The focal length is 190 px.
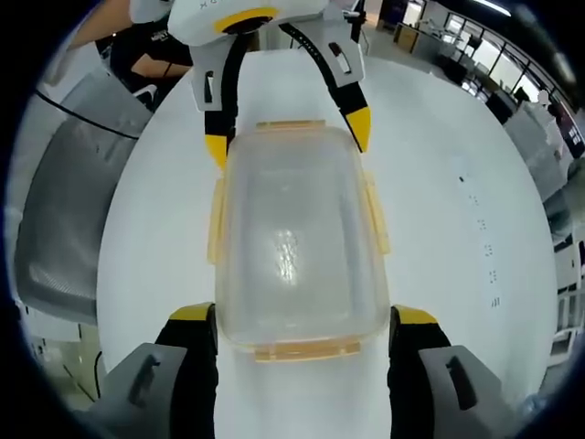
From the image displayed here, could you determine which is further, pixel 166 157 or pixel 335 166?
pixel 166 157

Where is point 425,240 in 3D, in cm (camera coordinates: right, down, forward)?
(15.0, 2.1, 19.6)

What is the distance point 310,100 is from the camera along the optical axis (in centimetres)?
28.6

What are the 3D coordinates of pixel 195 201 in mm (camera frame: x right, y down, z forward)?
(-126, -25, 208)

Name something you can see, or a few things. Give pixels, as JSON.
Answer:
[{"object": "grey chair", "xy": [60, 219]}]

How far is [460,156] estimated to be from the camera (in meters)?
0.26

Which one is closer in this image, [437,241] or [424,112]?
[437,241]

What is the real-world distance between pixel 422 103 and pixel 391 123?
174 millimetres

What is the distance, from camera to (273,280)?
0.15 metres

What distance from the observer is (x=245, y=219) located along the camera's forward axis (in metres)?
0.17

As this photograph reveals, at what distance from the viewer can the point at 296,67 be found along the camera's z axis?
1.139ft

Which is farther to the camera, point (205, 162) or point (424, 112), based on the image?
point (424, 112)

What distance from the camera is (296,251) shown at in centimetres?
16.0

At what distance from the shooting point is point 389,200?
21.4cm

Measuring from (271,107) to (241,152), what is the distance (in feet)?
0.55

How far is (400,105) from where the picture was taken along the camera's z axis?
0.30 metres

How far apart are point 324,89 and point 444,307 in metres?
0.40

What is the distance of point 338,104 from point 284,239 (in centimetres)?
11.6
